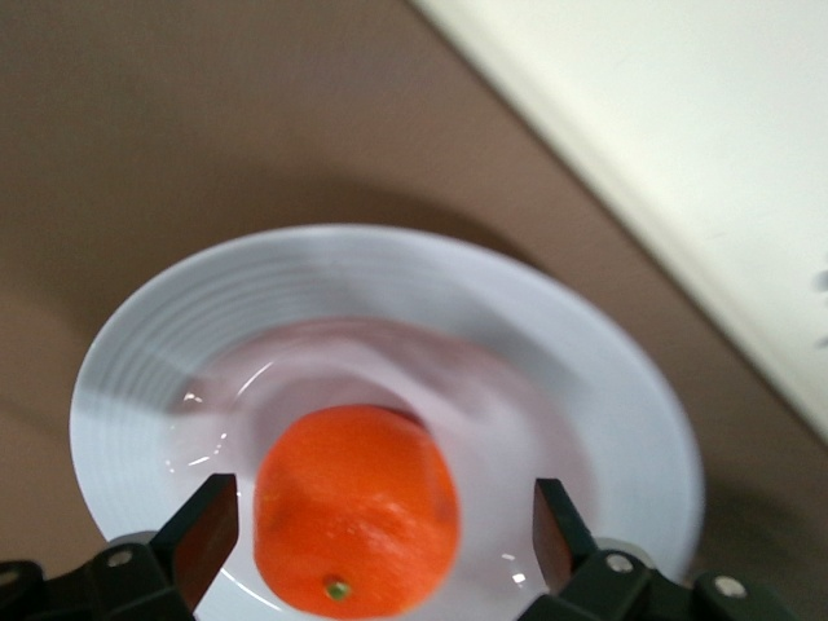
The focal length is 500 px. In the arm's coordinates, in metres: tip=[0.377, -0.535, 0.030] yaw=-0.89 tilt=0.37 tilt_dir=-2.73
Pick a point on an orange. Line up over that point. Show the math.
Orange: pixel (356, 510)
Where the gripper would land: (386, 505)
Gap right in the picture ≈ -0.007 m
Gap up in the picture ≈ 0.012 m
Picture right, in the arm's axes = (cos(yaw), sin(yaw)) = (cos(-0.89), sin(-0.89)) = (0.629, -0.777)
Picture up, in the arm's axes = (-sin(yaw), cos(yaw)) = (0.777, 0.629)
Move = gap right · picture right + gap up · picture up = -0.007 · (0.629, -0.777) + 0.012 · (0.777, 0.629) = (0.005, 0.013) m
New position = tip + move = (0.377, -0.535) + (0.005, 0.013) = (0.382, -0.522) m
Length of the move = √(0.005² + 0.013²) = 0.014 m
Already lined up (within 0.02 m)? 0.014 < 0.02, so yes
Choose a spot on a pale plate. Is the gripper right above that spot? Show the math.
Pale plate: pixel (390, 278)
Where the gripper would land: (386, 505)
Gap right in the picture ≈ 0.002 m
Gap up in the picture ≈ 0.076 m
Picture right, in the arm's axes = (cos(yaw), sin(yaw)) = (cos(-0.89), sin(-0.89)) = (0.629, -0.777)
Picture up, in the arm's axes = (-sin(yaw), cos(yaw)) = (0.777, 0.629)
Move = gap right · picture right + gap up · picture up = 0.002 · (0.629, -0.777) + 0.076 · (0.777, 0.629) = (0.060, 0.046) m
New position = tip + move = (0.377, -0.535) + (0.060, 0.046) = (0.437, -0.489) m
Length of the move = √(0.060² + 0.046²) = 0.076 m
Lined up (within 0.02 m)? 0.076 ≥ 0.02, so no
